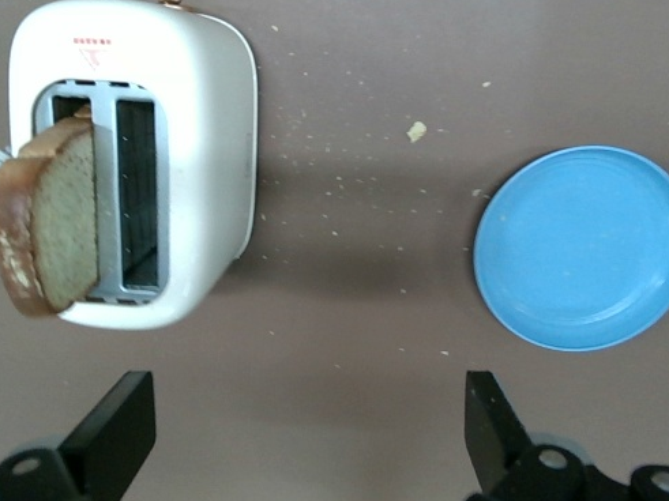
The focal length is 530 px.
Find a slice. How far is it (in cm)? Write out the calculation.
Location: (45, 241)
Edge pixels: (41, 134), (47, 313)
Apparent span = √((47 - 41)² + (313 - 134)²) = 179 px
Actual span ≈ 10.2 cm
Distance from the camera = focal length · actual span / apparent span = 530 · 10.2 / 179 = 30.2 cm
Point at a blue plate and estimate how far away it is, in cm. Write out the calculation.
Location: (583, 245)
Edge pixels: (584, 146), (584, 350)
Apparent span = 350 - 146 = 204 px
Actual span ≈ 19.9 cm
Distance from the camera = focal length · actual span / apparent span = 530 · 19.9 / 204 = 51.7 cm
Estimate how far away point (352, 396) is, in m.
0.547
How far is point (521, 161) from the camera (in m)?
0.490
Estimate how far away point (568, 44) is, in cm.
46.6
